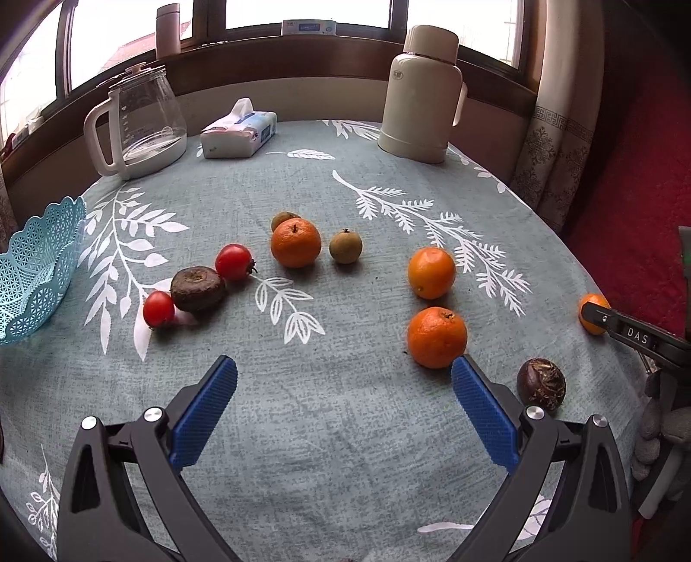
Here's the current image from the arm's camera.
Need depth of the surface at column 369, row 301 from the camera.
195 mm
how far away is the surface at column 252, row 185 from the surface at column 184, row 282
173 mm
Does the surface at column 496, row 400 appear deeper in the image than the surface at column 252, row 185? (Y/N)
N
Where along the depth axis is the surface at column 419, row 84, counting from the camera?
310 mm
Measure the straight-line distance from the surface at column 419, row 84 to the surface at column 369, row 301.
352 mm
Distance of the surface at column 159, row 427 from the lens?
57 mm
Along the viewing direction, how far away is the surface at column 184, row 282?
165 mm
